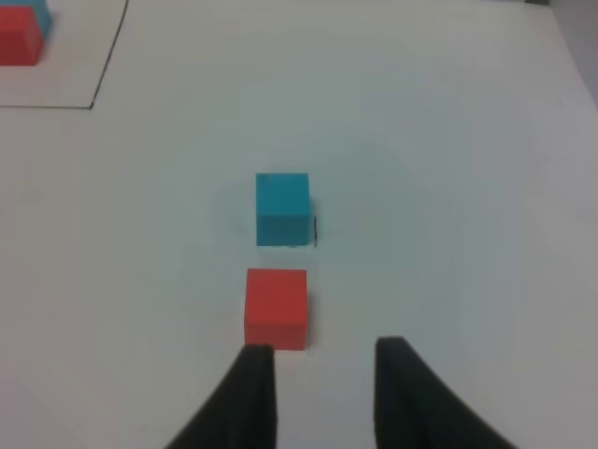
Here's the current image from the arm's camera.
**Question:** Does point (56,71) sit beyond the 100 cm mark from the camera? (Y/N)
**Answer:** N.

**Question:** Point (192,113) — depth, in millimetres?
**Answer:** ~529 mm.

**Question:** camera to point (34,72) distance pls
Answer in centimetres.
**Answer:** ~54.7 cm.

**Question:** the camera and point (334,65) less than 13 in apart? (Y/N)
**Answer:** N.

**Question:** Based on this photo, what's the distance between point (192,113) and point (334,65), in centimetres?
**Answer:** ~16.0 cm.

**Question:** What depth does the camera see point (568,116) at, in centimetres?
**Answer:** ~55.9 cm.

